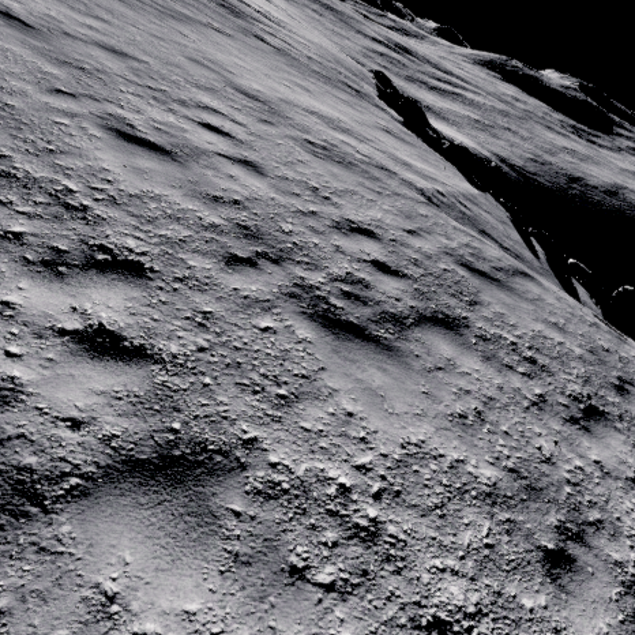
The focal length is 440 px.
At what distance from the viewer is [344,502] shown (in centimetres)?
302

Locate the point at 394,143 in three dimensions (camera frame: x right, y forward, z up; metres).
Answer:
(2.33, 13.89, 5.21)

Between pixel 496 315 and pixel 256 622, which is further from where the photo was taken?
pixel 496 315

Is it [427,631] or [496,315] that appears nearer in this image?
[427,631]

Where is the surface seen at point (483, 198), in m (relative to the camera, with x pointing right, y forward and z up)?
(5.11, 14.04, 3.61)

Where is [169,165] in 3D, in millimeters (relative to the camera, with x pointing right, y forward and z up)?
(-2014, 6105, 2032)

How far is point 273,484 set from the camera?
2.90 meters

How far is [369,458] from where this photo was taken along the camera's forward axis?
3.44 meters

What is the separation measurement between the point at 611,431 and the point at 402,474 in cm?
353

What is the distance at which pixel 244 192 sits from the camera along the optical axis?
21.0 ft

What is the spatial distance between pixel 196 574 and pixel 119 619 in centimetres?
42

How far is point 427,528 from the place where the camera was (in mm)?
3131

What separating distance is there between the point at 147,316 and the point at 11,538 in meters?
1.96

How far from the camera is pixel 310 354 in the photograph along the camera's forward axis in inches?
164

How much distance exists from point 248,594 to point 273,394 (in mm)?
1557

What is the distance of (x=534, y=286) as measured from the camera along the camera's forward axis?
8509 millimetres

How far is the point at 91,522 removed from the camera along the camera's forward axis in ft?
7.44

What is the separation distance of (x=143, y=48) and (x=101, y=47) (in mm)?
1385

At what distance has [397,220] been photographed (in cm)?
821

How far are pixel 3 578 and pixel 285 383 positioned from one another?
89.1 inches

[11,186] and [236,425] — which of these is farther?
[11,186]

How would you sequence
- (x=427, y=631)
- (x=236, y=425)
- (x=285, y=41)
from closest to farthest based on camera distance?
(x=427, y=631) → (x=236, y=425) → (x=285, y=41)

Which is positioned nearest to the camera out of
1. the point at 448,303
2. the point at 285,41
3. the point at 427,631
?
the point at 427,631
